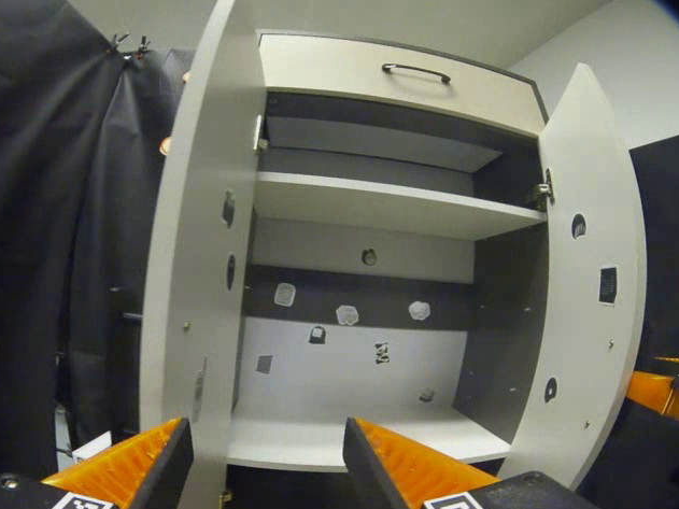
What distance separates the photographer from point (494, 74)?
522 millimetres

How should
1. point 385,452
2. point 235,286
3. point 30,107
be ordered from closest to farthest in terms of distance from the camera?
point 385,452
point 235,286
point 30,107

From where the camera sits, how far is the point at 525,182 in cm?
54.4

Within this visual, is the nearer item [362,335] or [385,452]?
[385,452]

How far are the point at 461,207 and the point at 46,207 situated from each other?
73.7 centimetres

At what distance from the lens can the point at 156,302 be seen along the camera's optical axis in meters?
0.148

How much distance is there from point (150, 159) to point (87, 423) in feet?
2.372

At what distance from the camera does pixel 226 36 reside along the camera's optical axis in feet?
0.624

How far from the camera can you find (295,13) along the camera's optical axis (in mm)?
1454

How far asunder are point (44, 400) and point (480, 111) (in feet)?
3.358

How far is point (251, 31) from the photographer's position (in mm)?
266

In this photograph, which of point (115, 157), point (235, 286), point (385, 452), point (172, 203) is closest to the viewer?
point (385, 452)

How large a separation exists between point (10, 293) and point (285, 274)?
21.50 inches

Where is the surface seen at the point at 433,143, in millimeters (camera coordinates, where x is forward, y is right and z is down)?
(621, 189, -241)

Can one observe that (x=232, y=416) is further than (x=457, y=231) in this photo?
No

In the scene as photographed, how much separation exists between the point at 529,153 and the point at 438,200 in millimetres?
240

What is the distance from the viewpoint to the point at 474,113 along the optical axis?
0.494m

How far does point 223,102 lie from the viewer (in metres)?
0.215

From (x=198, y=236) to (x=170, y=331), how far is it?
70mm

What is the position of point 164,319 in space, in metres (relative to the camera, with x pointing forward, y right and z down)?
(0.147, -0.084, 0.035)

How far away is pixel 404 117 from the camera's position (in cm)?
52.7

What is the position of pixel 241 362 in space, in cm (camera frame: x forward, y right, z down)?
(64.5, -19.3, 24.9)

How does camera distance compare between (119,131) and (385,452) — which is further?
(119,131)
